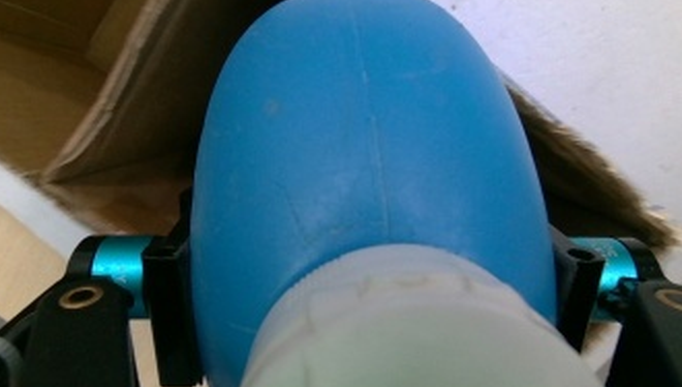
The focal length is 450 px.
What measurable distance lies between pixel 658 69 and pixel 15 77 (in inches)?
12.96

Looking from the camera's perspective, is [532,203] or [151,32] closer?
[532,203]

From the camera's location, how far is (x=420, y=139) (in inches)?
3.47

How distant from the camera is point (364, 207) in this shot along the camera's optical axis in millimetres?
82

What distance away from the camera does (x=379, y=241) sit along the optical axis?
3.17 inches

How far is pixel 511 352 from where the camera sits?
60mm

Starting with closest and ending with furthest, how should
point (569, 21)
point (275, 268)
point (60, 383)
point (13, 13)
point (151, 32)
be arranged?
1. point (60, 383)
2. point (275, 268)
3. point (151, 32)
4. point (13, 13)
5. point (569, 21)

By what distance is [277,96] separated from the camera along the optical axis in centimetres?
9.1

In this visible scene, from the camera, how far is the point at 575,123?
276mm

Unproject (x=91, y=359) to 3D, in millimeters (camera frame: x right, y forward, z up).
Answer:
(-38, 65, -25)

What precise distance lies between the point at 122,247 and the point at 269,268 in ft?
0.12

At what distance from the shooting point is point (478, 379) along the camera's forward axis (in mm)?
57

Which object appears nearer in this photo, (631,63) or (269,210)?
(269,210)

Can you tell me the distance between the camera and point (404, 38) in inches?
3.85

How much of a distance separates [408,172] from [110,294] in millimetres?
60

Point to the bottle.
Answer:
[370,162]

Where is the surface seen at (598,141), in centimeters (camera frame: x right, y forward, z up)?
(15.3, 27.7, 3.1)

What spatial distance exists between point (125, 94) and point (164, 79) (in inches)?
0.87
